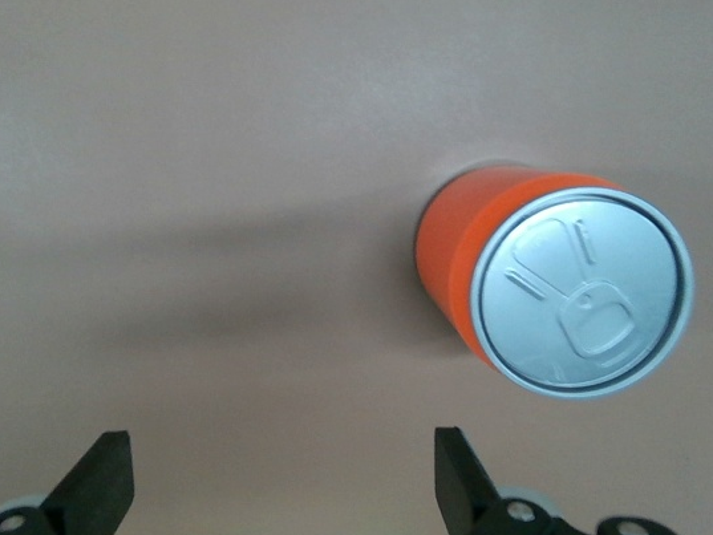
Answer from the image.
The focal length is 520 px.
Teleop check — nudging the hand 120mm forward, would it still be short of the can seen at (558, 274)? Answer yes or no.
Yes
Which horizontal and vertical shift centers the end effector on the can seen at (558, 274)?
Right: 191mm, up: 16mm
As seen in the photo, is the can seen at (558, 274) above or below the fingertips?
Above
